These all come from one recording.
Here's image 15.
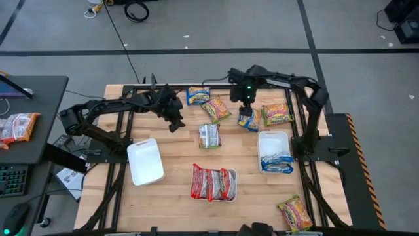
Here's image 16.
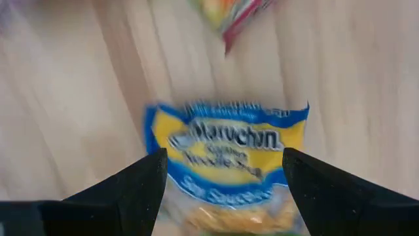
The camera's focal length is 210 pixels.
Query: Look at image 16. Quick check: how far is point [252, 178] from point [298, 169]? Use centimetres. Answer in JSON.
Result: {"answer_cm": 9.9}
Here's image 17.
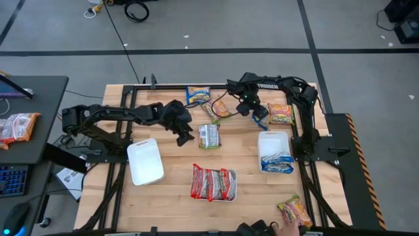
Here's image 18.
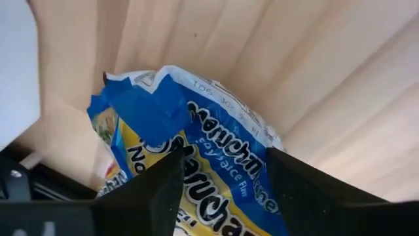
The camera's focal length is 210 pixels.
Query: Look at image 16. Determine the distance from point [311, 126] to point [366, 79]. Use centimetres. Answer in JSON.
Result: {"answer_cm": 5.3}
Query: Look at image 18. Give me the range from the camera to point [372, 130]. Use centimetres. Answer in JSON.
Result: {"answer_cm": 12.2}
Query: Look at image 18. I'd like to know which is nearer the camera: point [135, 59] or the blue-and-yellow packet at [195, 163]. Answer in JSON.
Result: {"answer": "blue-and-yellow packet at [195, 163]"}
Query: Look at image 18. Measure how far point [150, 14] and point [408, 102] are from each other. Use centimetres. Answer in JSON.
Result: {"answer_cm": 14.1}
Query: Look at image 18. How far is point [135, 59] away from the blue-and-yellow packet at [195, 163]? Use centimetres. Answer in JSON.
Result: {"answer_cm": 7.4}
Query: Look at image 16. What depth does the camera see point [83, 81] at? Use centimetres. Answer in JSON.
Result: {"answer_cm": 20.2}
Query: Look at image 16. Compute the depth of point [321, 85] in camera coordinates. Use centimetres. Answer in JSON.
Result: {"answer_cm": 16.8}
